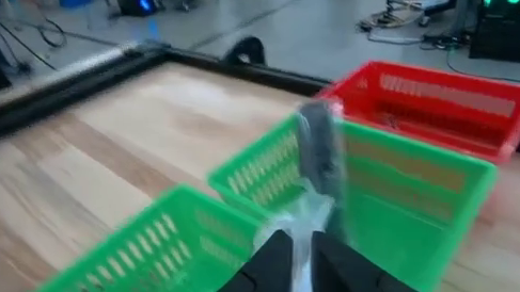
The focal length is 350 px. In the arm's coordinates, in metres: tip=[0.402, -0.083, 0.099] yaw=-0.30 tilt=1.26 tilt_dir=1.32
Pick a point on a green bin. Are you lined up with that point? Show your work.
Green bin: at (419, 185)
Spot straight below the gripper: below the image
Offset right in the image ≈ 0.085 m
Offset up in the image ≈ 0.118 m
Image right, in the arm's axes = (cos(yaw), sin(yaw)) = (cos(-0.30), sin(-0.30)) = (0.955, -0.296)
Image up, in the arm's axes = (-sin(yaw), cos(yaw)) = (0.296, 0.955)
Move = offset right × image right + offset up × image up = 0.085 × (0.955, -0.296) + 0.118 × (0.296, 0.955) = (0.116, 0.088) m
Target = tip + move = (0.402, -0.083) + (0.116, 0.088) = (0.518, 0.005) m
Distance to move = √(0.116² + 0.088²) = 0.146 m
Lined up (within 0.02 m)? 0.146 ≥ 0.02, so no
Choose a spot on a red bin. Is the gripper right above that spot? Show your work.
Red bin: at (466, 113)
Spot straight below the gripper: below the image
Offset right in the image ≈ 0.158 m
Offset up in the image ≈ 0.210 m
Image right, in the arm's axes = (cos(yaw), sin(yaw)) = (cos(-0.30), sin(-0.30)) = (0.955, -0.296)
Image up, in the arm's axes = (-sin(yaw), cos(yaw)) = (0.296, 0.955)
Move = offset right × image right + offset up × image up = 0.158 × (0.955, -0.296) + 0.210 × (0.296, 0.955) = (0.213, 0.154) m
Target = tip + move = (0.402, -0.083) + (0.213, 0.154) = (0.615, 0.071) m
Distance to move = √(0.213² + 0.154²) = 0.263 m
Lined up (within 0.02 m)? 0.263 ≥ 0.02, so no
